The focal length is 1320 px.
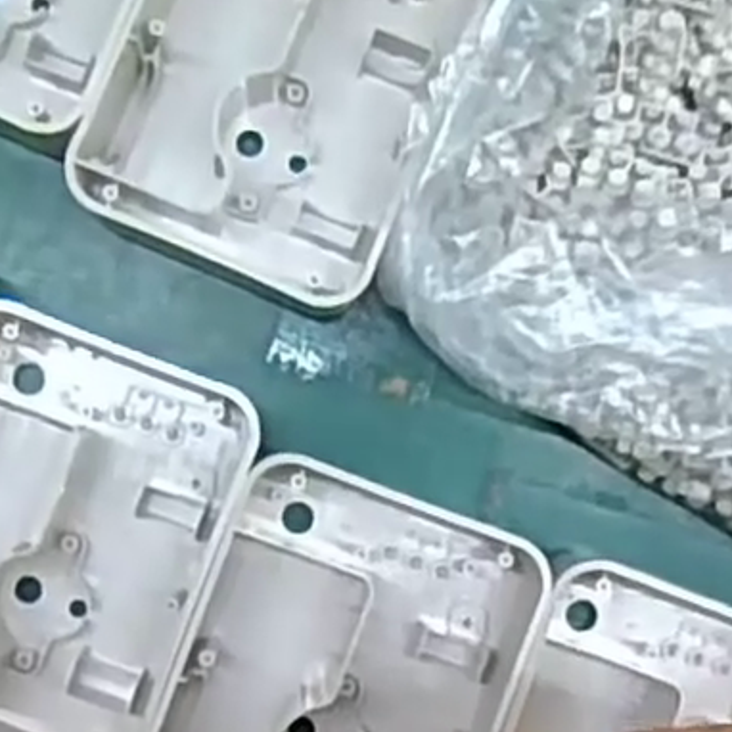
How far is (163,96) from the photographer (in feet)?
1.40

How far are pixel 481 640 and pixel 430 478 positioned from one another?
0.06m

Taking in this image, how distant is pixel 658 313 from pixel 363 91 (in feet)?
0.41

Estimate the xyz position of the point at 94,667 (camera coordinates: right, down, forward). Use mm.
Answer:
(-85, 95, 412)

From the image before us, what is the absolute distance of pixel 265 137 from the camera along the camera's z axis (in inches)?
16.84

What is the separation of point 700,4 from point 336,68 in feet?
0.39

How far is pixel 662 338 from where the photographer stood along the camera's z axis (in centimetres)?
38.1

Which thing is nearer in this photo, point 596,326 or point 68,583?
point 596,326

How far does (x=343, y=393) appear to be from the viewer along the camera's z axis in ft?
1.43

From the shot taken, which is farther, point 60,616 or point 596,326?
point 60,616

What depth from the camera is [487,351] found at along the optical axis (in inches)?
15.14

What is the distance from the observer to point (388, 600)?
42.6 cm

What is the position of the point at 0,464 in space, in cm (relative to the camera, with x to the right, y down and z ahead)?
(-11.8, 3.2, 42.4)

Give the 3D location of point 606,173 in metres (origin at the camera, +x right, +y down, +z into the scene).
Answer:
(0.073, -0.059, 0.404)

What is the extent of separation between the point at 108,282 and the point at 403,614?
0.476ft

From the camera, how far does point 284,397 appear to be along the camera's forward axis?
1.424 feet

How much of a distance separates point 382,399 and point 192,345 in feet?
0.21

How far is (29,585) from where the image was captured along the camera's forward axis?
420 millimetres

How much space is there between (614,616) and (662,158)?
0.483ft

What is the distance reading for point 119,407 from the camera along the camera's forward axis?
1.401 ft
